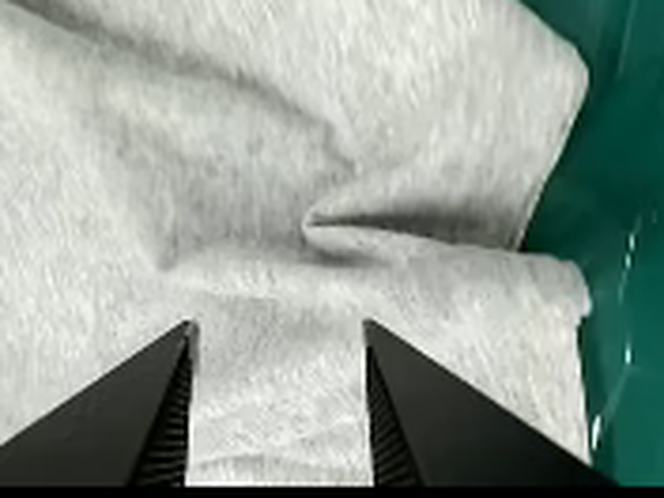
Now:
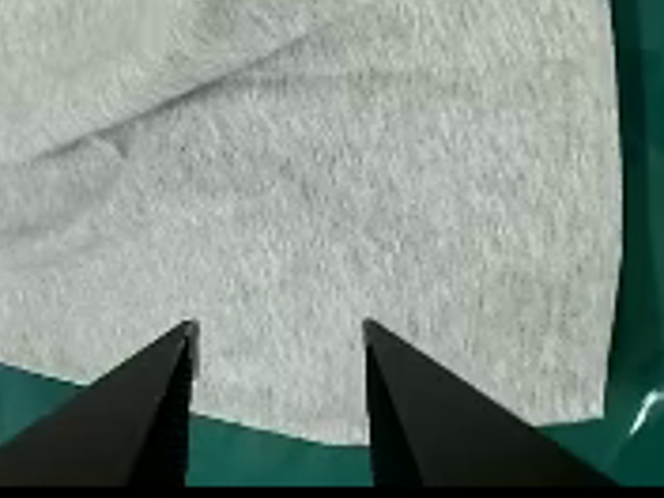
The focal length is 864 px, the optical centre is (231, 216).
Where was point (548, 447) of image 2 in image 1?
on the gripper
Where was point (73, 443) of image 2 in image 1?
on the gripper
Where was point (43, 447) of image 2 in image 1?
on the gripper
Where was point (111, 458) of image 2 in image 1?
on the gripper
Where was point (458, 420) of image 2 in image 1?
on the gripper
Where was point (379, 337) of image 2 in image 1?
on the gripper
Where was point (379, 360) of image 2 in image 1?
on the gripper
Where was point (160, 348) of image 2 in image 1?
on the gripper
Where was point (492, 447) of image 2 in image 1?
on the gripper
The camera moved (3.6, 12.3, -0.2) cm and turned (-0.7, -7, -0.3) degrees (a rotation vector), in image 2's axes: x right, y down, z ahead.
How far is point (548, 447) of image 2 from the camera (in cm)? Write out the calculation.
Same point in image 1: it moves with the camera, so can't triangulate
Estimated depth ≈ 11.2 cm
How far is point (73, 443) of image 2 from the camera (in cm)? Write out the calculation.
Same point in image 1: it moves with the camera, so can't triangulate
Estimated depth ≈ 11.5 cm
